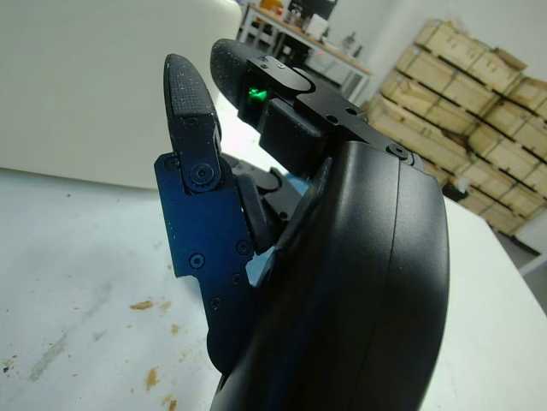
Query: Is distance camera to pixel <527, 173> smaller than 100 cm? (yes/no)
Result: no
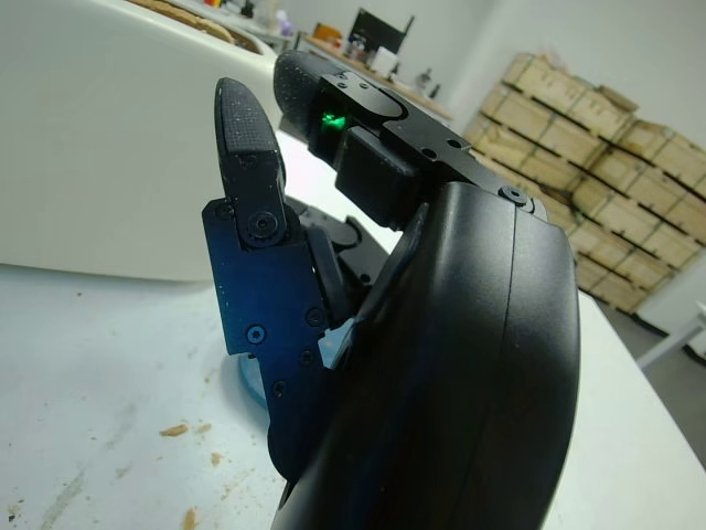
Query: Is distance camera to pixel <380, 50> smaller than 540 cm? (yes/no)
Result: yes
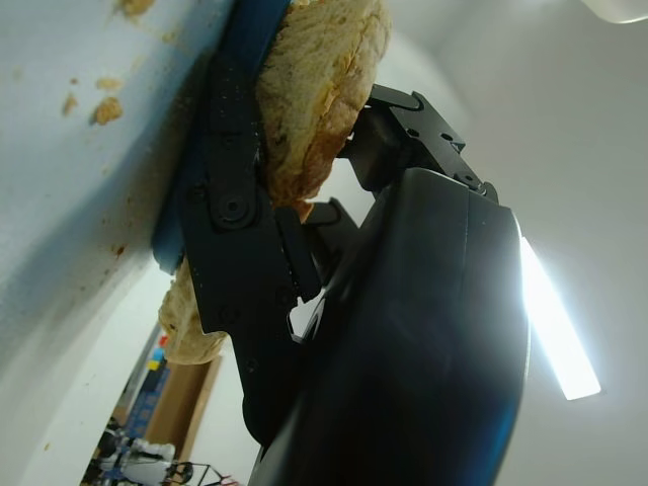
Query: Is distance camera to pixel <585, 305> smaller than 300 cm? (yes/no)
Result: yes
